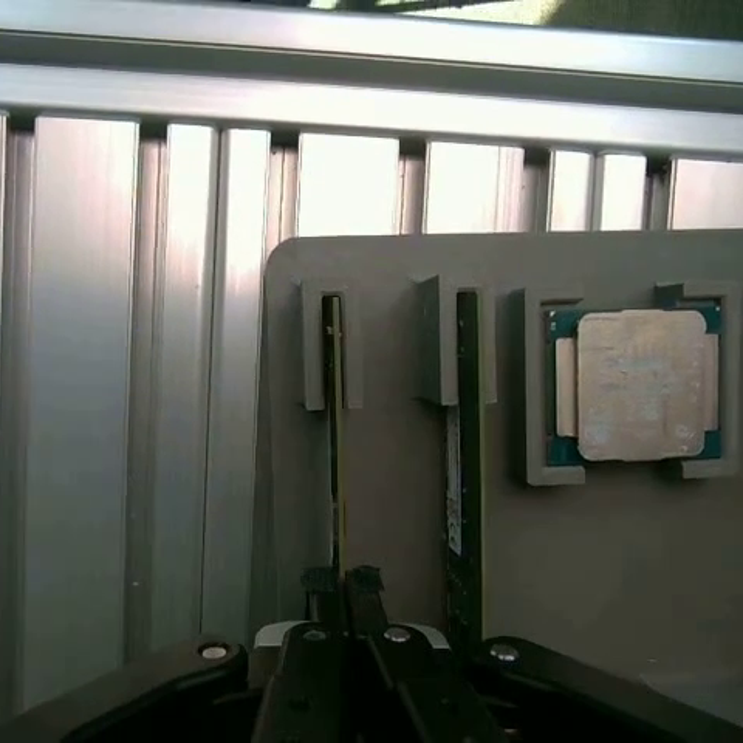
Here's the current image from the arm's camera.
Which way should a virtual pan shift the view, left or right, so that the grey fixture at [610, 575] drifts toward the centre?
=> right
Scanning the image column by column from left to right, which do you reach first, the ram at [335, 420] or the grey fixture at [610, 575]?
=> the ram
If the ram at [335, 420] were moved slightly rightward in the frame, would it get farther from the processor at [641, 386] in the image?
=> no
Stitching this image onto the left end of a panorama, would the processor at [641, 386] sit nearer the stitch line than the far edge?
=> yes
